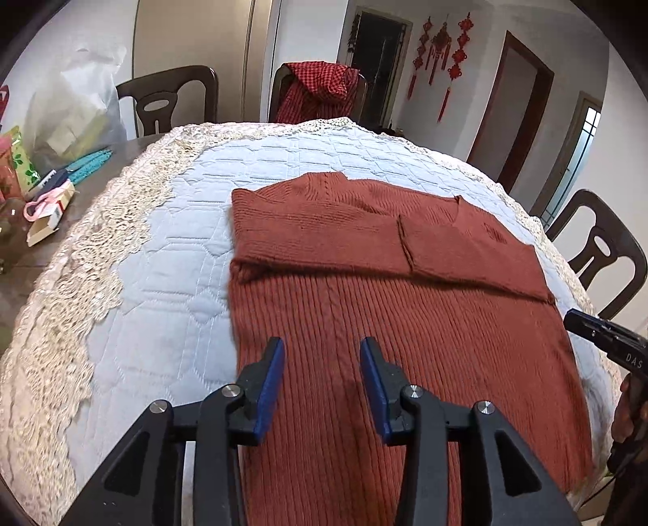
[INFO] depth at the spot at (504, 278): 20 centimetres
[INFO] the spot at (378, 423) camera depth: 7 centimetres
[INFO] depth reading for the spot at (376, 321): 16 centimetres
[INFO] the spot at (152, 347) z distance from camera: 12 centimetres
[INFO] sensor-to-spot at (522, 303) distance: 19 centimetres
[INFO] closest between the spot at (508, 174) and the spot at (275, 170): the spot at (275, 170)
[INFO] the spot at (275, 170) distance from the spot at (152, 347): 25 centimetres
